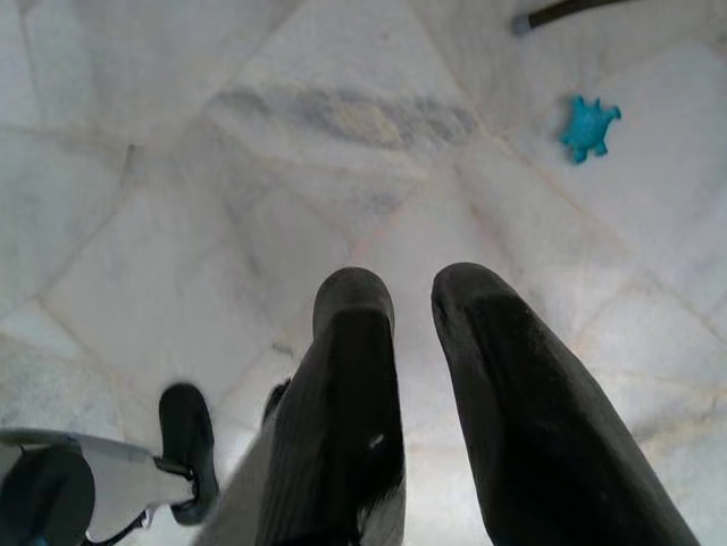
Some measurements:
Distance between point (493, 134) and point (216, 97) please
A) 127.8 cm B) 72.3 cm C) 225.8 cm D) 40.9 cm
D) 40.9 cm
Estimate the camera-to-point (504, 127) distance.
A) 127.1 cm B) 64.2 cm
B) 64.2 cm
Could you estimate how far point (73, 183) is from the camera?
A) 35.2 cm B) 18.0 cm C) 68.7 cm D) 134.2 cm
C) 68.7 cm
